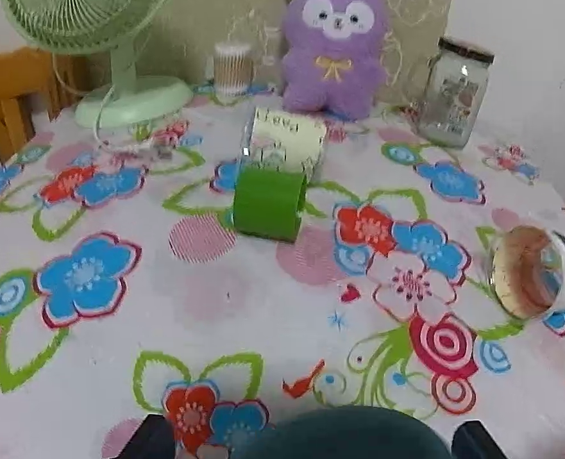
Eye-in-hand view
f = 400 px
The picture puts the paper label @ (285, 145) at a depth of 328 millimeters.
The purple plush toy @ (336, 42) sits 466 millimeters from the camera.
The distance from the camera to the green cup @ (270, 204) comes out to 279 millimeters.
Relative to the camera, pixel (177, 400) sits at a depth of 195 millimeters.
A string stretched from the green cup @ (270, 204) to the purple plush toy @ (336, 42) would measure 302 millimeters.
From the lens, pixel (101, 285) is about 259 millimeters away.
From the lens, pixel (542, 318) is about 259 millimeters away.
